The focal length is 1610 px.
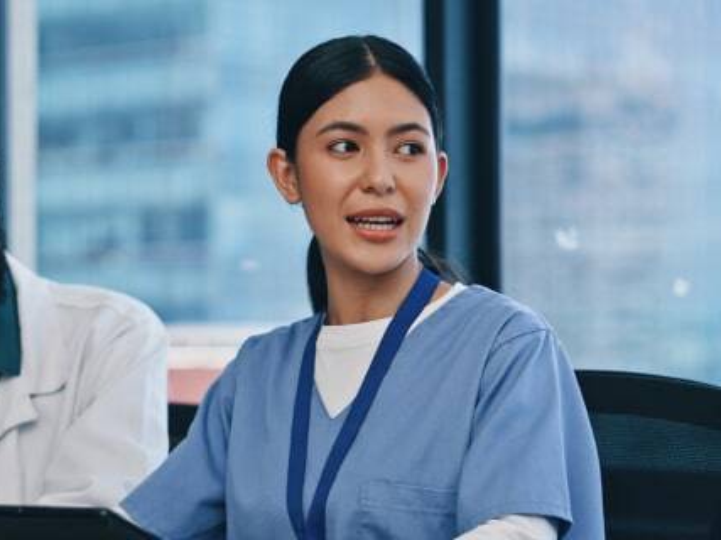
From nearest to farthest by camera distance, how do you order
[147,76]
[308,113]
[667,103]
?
[308,113] → [667,103] → [147,76]

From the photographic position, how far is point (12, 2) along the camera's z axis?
3.78m

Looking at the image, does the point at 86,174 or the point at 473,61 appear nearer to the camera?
the point at 473,61

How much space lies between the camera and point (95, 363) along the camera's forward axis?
91.2 inches

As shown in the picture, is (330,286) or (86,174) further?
(86,174)

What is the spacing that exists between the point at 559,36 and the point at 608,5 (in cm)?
11

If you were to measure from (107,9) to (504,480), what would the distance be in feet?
7.57

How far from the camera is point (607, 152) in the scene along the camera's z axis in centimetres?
290

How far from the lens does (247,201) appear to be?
3383mm

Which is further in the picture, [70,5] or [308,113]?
[70,5]

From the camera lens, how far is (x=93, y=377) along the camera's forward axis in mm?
2311

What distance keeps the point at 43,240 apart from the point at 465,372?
226 centimetres

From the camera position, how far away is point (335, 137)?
1.77 metres

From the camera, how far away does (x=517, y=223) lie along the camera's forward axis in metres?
3.04

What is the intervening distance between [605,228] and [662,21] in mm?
381

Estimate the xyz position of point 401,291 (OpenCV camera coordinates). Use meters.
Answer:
(0.05, 0.02, 1.82)

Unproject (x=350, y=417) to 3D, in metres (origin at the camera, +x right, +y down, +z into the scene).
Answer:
(-0.01, 0.16, 1.71)

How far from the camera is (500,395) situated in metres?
1.67

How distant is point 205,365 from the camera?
3.37 meters

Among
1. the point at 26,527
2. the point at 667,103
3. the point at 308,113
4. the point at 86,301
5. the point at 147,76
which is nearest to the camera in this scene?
the point at 26,527

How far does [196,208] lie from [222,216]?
0.08 m

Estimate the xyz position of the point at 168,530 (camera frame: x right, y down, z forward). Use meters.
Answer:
(-0.22, 0.30, 1.84)

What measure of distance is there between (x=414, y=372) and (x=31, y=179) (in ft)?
7.39
